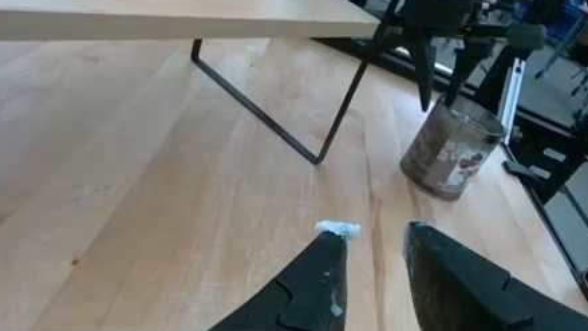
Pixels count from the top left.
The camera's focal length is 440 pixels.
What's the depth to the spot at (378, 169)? 18.0 inches
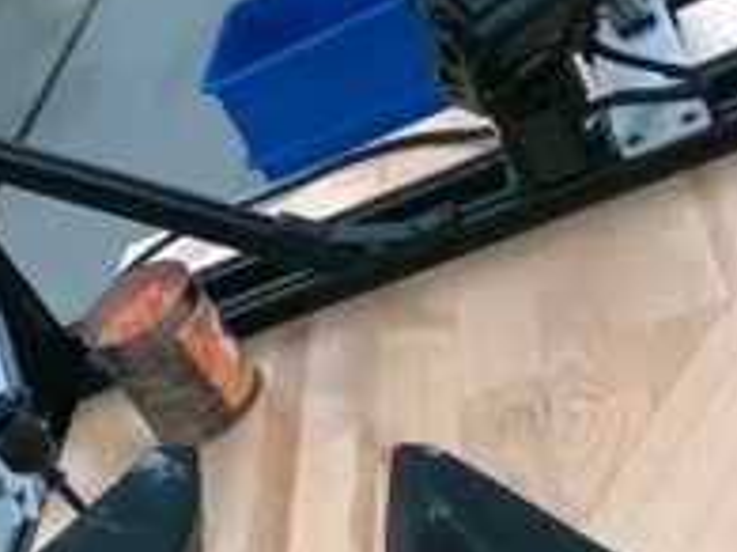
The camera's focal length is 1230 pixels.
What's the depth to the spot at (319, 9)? 117.0 inches
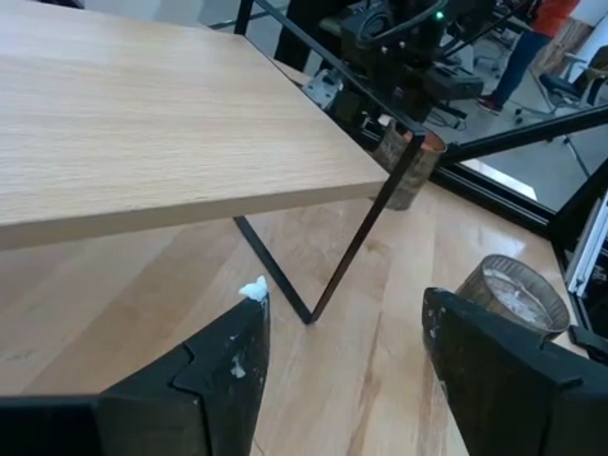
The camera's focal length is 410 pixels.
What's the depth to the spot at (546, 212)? 24.6 inches
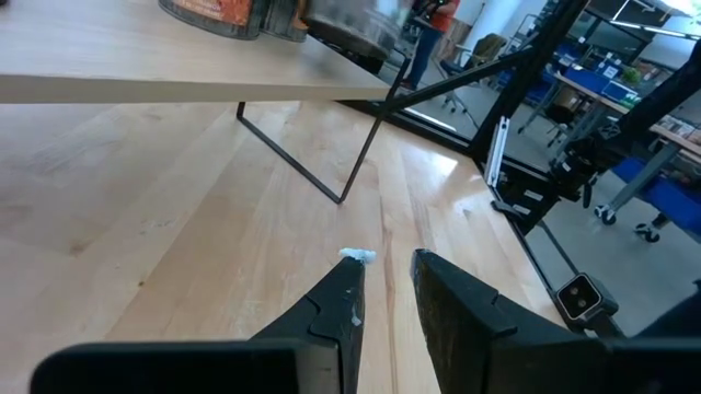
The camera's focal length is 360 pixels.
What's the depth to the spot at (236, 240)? 12.2 inches
